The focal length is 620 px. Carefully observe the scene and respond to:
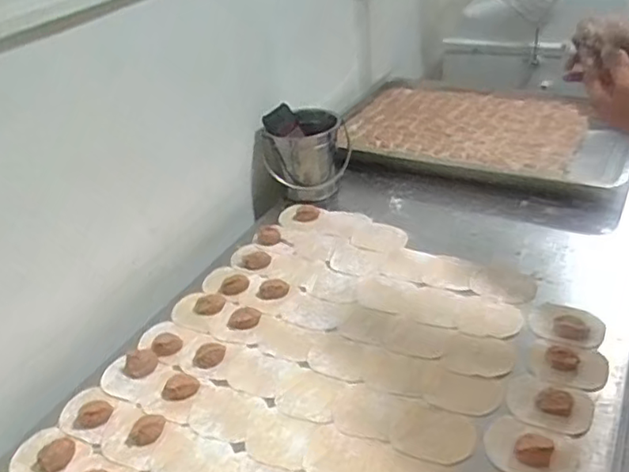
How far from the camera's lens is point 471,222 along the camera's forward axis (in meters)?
1.005

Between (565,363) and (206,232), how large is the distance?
58.9 cm

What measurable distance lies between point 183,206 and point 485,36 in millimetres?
1013

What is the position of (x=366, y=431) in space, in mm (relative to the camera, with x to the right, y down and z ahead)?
(57, 215, 683)

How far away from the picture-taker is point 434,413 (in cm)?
68.7

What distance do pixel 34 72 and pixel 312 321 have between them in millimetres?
464

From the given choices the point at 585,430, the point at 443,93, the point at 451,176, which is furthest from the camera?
the point at 443,93

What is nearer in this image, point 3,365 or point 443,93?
point 3,365

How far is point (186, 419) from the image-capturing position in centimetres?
72.1

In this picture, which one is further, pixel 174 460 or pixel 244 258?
pixel 244 258

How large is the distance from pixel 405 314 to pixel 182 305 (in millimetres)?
317

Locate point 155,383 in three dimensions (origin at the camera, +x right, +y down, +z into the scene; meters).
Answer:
(-0.200, 0.186, 0.780)

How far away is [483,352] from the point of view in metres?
0.762

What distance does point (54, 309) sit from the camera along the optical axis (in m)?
0.810

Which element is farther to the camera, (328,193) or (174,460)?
(328,193)

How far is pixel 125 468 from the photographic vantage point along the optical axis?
0.669m

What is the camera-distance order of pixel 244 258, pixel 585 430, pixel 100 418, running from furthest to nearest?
pixel 244 258
pixel 100 418
pixel 585 430

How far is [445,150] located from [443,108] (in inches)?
8.76

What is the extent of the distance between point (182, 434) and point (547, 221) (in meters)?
0.652

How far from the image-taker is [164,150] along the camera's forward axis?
3.190 ft

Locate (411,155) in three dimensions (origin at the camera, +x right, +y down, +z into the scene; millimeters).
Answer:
(182, -150, 1160)

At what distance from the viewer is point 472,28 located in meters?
1.612

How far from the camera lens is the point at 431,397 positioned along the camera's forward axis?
71.0 centimetres
